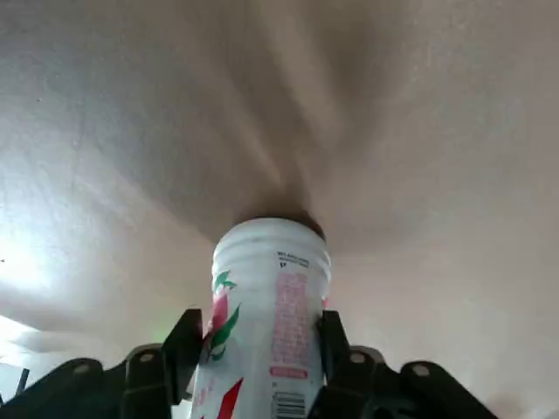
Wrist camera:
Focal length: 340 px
How long would a straight line from pixel (339, 25) to pixel (191, 352) be? Give it in cm. A rough figure will do. -> ~12 cm.
Of the two, pixel (191, 352) and pixel (222, 15), which is closest to the camera? -> Pixel (222, 15).
Tell me the distance from the viewpoint to pixel (421, 143). Give it in cm. A rough figure will do. -> ~13 cm.
Estimate how far from the lens pixel (255, 37) is. Give it in cm. A rough figure will do. -> ~10 cm.
So how far away from us is pixel (339, 25) in this picture? Give it in cm. A rough figure will do. -> ~10 cm.
